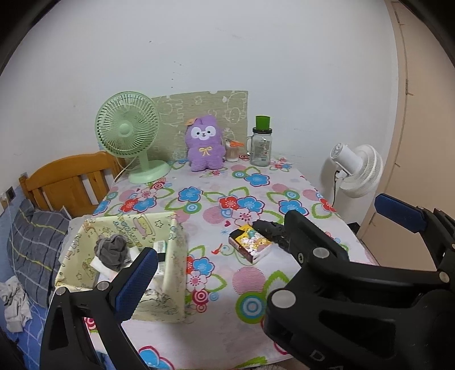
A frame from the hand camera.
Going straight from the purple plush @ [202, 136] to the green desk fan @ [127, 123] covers 10.8 in.
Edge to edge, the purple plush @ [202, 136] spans 5.0 in.
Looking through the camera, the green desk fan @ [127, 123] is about 16.0 in away.
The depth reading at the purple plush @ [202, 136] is 23.5 in.
